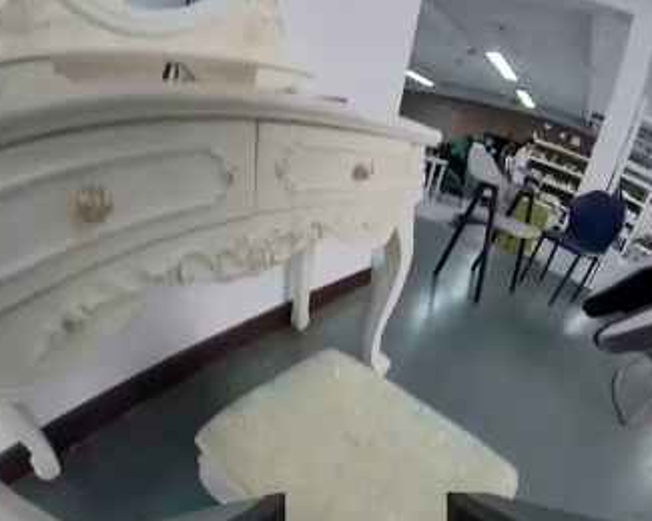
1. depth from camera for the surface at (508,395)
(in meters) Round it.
approx. 1.04 meters
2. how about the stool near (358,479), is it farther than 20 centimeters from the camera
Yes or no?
yes
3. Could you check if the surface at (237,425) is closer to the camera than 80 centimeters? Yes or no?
yes
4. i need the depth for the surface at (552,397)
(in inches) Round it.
approx. 40 inches
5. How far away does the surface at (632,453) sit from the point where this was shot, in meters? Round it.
approx. 0.71 meters
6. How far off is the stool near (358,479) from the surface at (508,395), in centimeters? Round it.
approx. 106 centimeters
